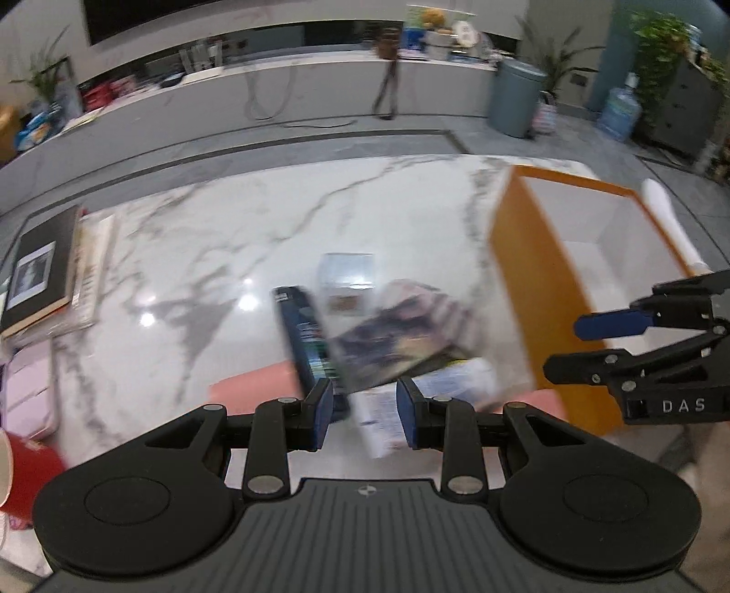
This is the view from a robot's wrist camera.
Out of the surface at (462, 42) and the surface at (374, 272), closest to the camera is the surface at (374, 272).
As for the surface at (174, 179) and the surface at (550, 74), the farther away is the surface at (550, 74).
Measured from the camera, the surface at (251, 278) is 1.2 feet away.
Along the camera's viewing axis, the surface at (280, 76) is 4.1 feet out.
The z-distance from the camera to the surface at (200, 103) is 4.1 feet.
